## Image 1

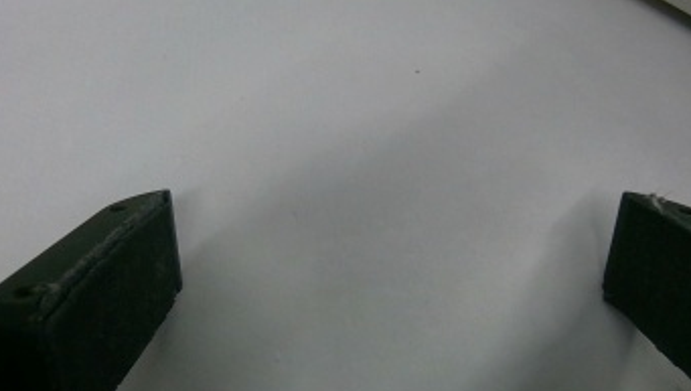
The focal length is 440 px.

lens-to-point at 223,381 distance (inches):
3.2
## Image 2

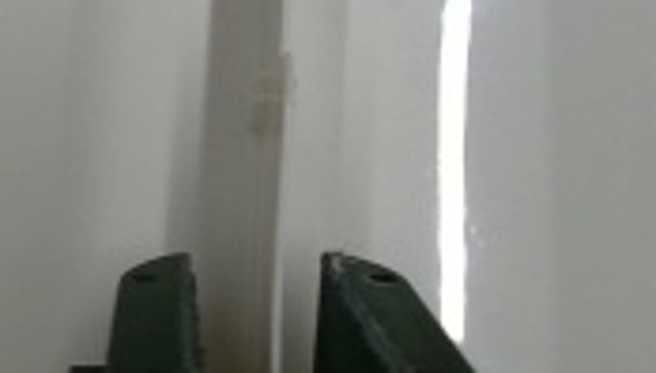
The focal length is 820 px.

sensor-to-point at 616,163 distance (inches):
8.1
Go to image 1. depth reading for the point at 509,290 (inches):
3.6
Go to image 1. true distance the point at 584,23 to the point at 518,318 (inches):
3.6
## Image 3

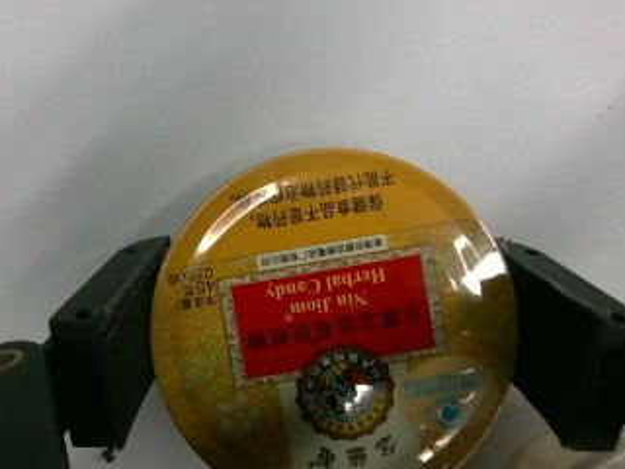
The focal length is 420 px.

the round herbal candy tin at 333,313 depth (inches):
2.8
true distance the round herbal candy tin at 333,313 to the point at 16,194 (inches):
3.3
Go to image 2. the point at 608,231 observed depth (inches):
7.9
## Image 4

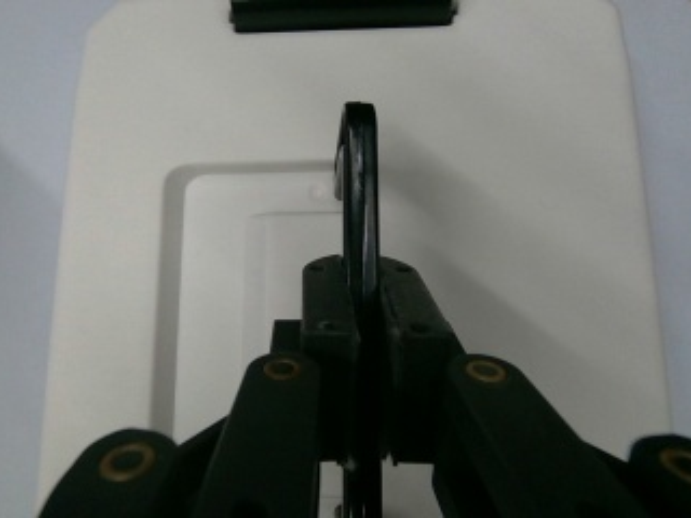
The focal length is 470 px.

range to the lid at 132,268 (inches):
5.4
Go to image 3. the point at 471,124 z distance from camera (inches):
4.1
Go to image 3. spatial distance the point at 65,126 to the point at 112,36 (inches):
1.0
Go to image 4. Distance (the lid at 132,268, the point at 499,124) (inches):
4.7
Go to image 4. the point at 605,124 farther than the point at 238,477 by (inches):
3.8
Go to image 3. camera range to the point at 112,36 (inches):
3.9
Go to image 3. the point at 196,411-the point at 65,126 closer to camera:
point at 196,411
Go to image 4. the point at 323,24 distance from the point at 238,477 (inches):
5.5
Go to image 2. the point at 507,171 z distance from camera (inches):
7.8
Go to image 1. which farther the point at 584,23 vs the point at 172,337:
point at 584,23
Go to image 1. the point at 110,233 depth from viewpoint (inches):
2.7
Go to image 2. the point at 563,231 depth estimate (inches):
7.8
